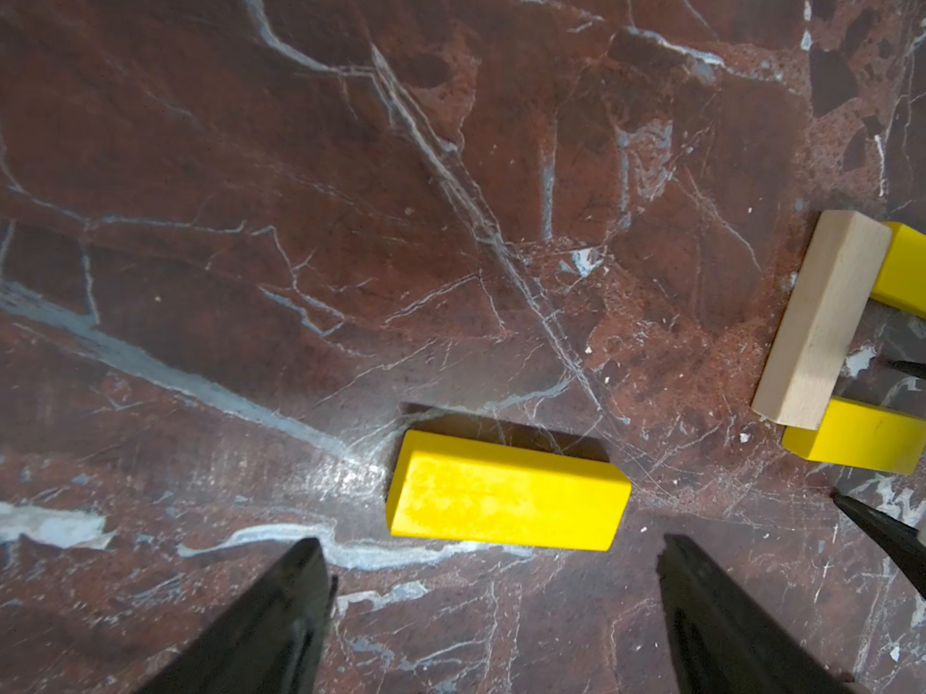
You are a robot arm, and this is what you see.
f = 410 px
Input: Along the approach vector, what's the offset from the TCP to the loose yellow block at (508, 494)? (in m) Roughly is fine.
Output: Looks like 0.04 m.
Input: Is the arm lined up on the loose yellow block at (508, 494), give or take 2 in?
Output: yep
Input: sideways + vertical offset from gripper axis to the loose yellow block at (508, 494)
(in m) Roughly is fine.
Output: It's 0.01 m right and 0.03 m down.
